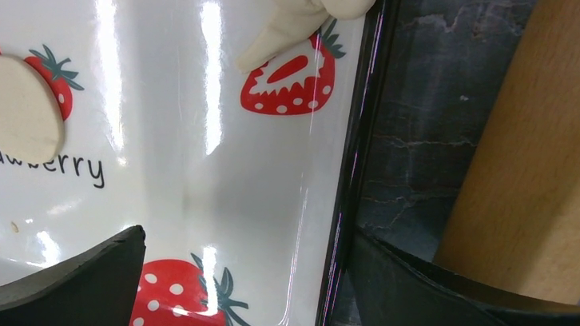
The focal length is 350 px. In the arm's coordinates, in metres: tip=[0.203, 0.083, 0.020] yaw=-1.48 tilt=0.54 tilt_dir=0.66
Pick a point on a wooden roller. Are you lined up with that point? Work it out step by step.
Wooden roller: at (513, 247)
Where the gripper would land: (253, 217)
Error right in the image: about 0.087 m
Error up in the image: about 0.023 m (as if seen from straight overhead; perspective puts the point's pixel below the landing spot)
Image right, in the arm's axes = (cos(yaw), sin(yaw)) = (cos(-1.48), sin(-1.48)) = (0.091, -0.996)
Image up, in the arm's axes = (-sin(yaw), cos(yaw)) = (0.996, 0.091)
Move = error right * image right + error up * image up = 0.087 * (0.091, -0.996) + 0.023 * (0.996, 0.091) = (0.031, -0.085) m
New position = tip + move = (0.203, 0.083) + (0.031, -0.085) = (0.234, -0.002) m
Distance to move = sqrt(0.031^2 + (-0.085)^2) = 0.090 m
Lined up (within 0.02 m)? 0.090 >= 0.02, so no
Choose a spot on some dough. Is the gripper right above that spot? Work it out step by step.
Dough: at (14, 99)
Where the gripper would land: (253, 217)
Error right in the image: about -0.123 m
Error up in the image: about 0.049 m
Image right, in the arm's axes = (cos(yaw), sin(yaw)) = (cos(-1.48), sin(-1.48)) = (0.091, -0.996)
Image up, in the arm's axes = (-sin(yaw), cos(yaw)) = (0.996, 0.091)
Move = error right * image right + error up * image up = -0.123 * (0.091, -0.996) + 0.049 * (0.996, 0.091) = (0.038, 0.127) m
New position = tip + move = (0.203, 0.083) + (0.038, 0.127) = (0.241, 0.210) m
Distance to move = sqrt(0.038^2 + 0.127^2) = 0.133 m
Lined up (within 0.02 m)? 0.133 >= 0.02, so no
